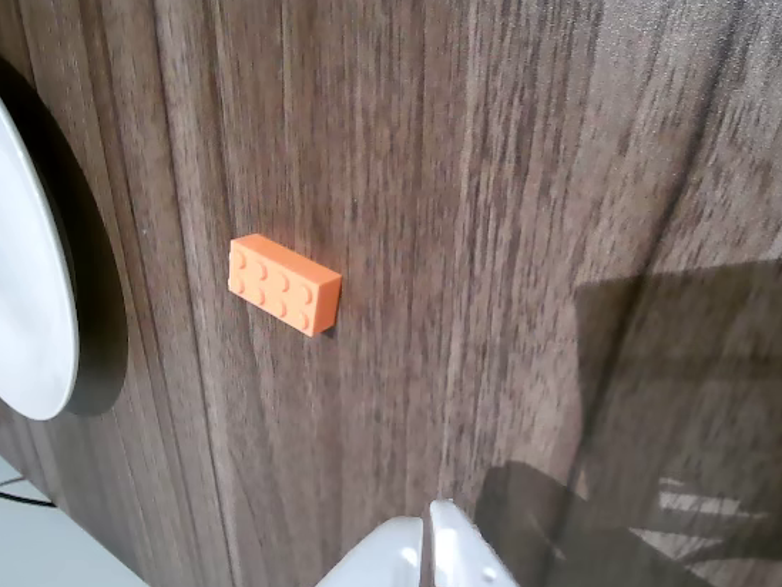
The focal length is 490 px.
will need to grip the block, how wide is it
~20 millimetres
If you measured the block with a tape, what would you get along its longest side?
~37 millimetres
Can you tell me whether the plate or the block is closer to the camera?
the block
